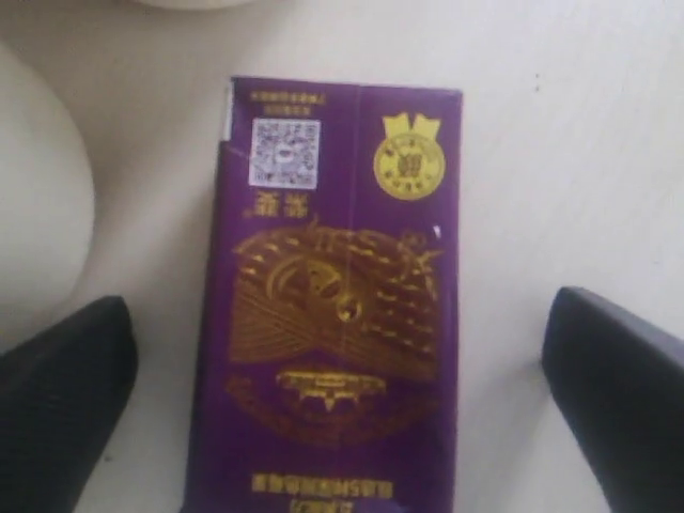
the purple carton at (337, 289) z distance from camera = 97 millimeters
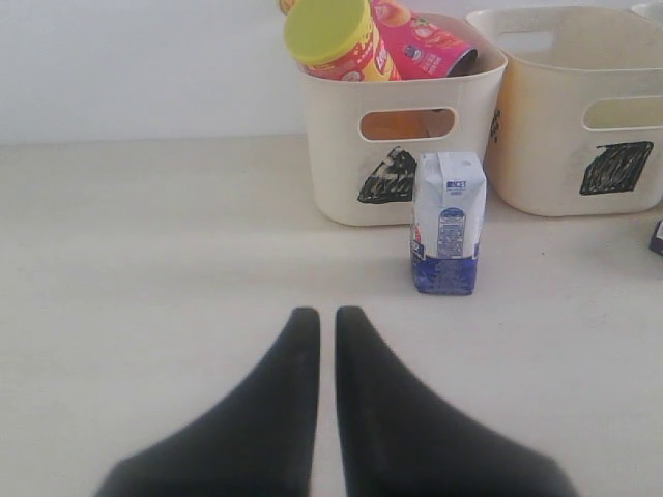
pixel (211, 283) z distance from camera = 428 millimeters
